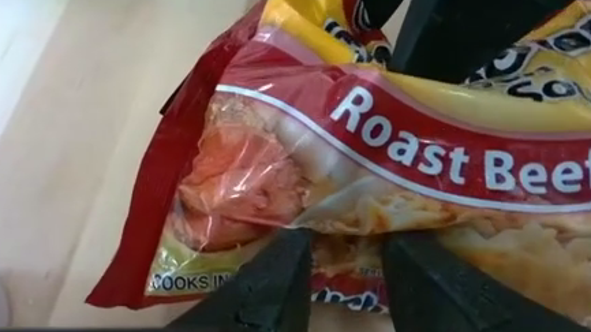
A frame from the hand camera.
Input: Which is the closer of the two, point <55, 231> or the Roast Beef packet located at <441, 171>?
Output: Roast Beef packet located at <441, 171>
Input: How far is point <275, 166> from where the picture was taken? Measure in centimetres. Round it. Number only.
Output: 9
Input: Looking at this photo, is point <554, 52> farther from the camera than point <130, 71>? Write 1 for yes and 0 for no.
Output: 0
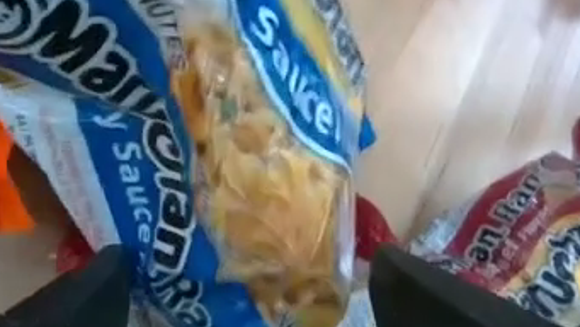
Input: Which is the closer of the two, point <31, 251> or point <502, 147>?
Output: point <31, 251>
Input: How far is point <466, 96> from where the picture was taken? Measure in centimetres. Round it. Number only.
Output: 26
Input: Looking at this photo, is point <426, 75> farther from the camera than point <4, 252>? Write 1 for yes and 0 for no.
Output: 1
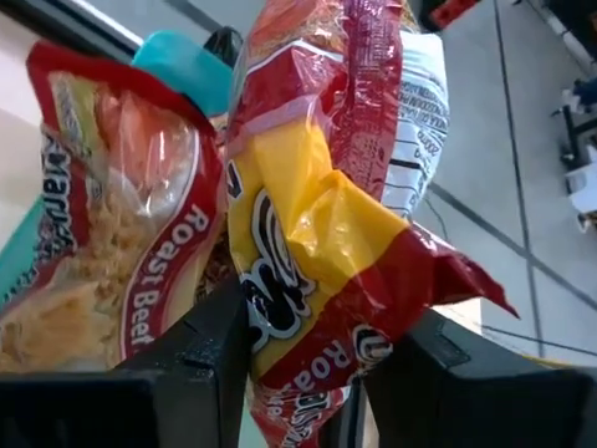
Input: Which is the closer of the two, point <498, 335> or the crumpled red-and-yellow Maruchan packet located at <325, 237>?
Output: crumpled red-and-yellow Maruchan packet located at <325, 237>
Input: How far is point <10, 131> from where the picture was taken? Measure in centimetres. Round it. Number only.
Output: 19
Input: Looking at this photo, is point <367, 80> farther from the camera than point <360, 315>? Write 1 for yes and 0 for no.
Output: 1
